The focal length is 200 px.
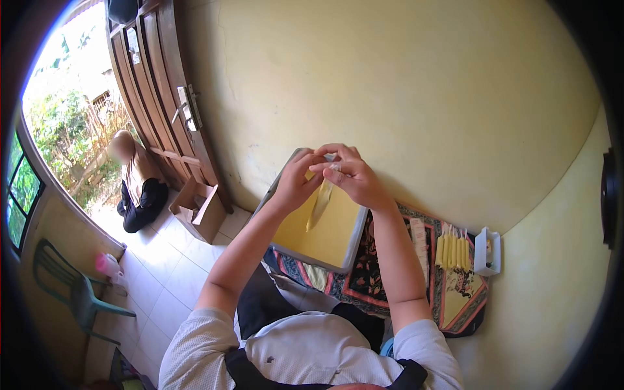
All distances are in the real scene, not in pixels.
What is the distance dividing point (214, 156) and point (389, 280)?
3.805 ft

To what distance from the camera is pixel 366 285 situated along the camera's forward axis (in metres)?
0.58

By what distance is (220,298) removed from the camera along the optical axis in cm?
36.2

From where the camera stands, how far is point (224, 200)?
54.47 inches

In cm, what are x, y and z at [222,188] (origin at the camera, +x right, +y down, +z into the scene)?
(-64.9, -6.5, 132.7)

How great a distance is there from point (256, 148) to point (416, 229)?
2.628 ft

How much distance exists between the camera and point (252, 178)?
113.4 cm

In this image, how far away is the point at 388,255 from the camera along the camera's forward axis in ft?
1.26

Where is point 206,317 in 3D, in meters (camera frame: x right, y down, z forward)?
(-0.192, 0.216, 0.273)

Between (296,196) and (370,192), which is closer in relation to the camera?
(370,192)

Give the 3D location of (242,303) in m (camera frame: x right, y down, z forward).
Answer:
(-0.255, 0.381, 0.611)

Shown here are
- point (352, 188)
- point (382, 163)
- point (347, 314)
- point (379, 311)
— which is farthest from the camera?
point (347, 314)

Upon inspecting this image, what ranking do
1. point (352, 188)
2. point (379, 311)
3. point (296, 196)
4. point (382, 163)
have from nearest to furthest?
point (352, 188) < point (296, 196) < point (379, 311) < point (382, 163)

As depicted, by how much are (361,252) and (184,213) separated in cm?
103.2

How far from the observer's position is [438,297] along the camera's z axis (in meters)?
0.56

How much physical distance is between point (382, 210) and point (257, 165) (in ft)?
2.68

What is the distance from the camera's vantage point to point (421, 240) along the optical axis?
67.4 centimetres

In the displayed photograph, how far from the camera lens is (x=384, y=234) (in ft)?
1.25

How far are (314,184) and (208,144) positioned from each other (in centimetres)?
96.3

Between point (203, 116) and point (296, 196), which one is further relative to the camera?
point (203, 116)

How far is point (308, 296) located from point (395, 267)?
1041 millimetres

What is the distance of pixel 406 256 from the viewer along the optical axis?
36.0 cm

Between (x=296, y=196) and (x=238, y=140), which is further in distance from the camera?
(x=238, y=140)
